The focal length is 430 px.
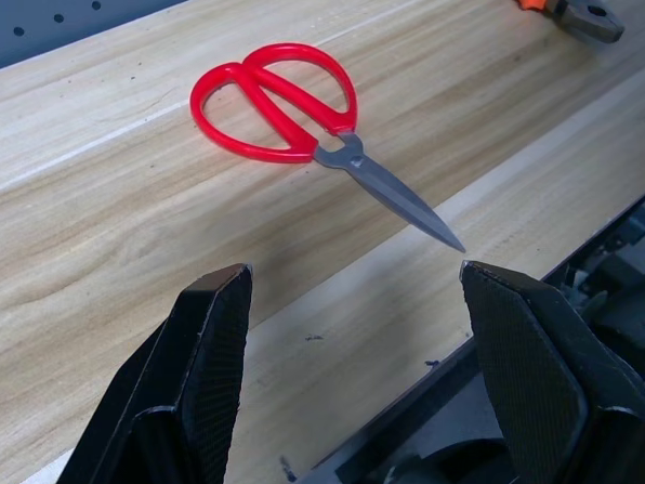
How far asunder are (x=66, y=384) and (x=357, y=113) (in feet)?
0.616

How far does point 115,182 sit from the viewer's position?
0.690 ft

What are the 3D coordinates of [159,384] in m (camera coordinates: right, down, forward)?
(-0.024, 0.021, 0.063)

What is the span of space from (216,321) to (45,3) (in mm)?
304

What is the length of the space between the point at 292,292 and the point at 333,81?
0.138 meters

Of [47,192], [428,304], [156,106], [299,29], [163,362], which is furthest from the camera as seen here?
[299,29]

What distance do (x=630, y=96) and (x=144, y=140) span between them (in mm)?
273

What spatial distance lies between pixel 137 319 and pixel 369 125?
15.1 centimetres

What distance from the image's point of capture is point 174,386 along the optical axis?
0.204ft

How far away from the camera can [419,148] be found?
22.3 cm

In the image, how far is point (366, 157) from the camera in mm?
215

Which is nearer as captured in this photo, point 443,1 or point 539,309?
point 539,309

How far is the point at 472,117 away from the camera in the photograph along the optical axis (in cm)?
23.5

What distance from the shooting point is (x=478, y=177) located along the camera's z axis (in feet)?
0.697

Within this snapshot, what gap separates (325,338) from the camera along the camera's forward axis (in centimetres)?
16.9

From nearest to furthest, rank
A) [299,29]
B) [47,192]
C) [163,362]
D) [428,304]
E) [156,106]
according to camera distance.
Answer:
[163,362]
[428,304]
[47,192]
[156,106]
[299,29]

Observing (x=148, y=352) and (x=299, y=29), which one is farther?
(x=299, y=29)

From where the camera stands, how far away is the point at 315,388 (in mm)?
160

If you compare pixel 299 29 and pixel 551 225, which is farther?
pixel 299 29

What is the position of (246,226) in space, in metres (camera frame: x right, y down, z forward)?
(-0.035, -0.007, 0.196)

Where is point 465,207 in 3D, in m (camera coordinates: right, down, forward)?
(0.068, -0.016, 0.203)

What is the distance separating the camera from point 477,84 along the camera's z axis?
249 millimetres

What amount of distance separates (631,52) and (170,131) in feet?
0.930
